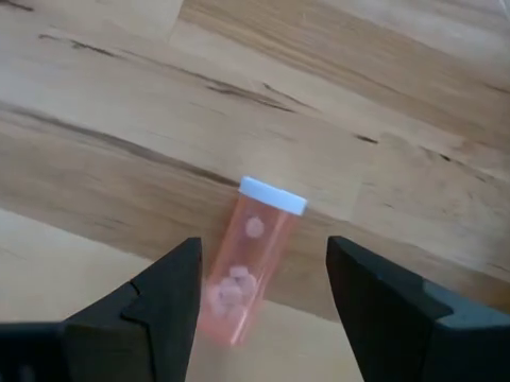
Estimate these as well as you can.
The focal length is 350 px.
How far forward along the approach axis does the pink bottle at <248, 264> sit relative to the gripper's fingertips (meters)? Around 0.032 m forward.
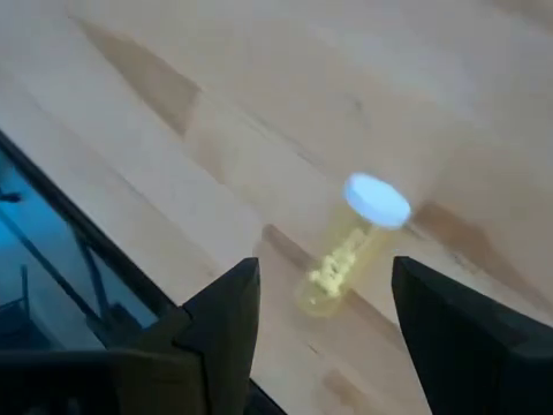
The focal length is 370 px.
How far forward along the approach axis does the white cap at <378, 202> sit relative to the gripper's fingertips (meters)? Around 0.048 m forward.
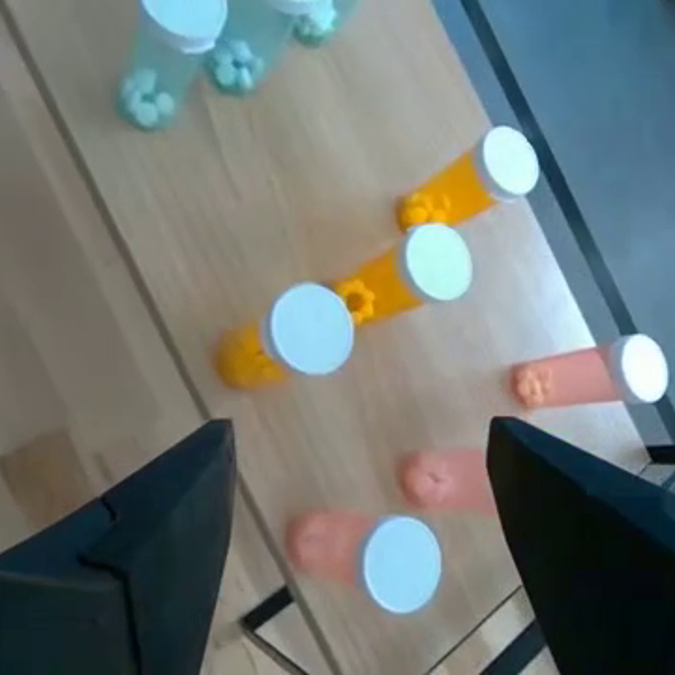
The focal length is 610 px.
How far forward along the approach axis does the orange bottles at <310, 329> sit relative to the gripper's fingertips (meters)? Around 0.068 m forward.
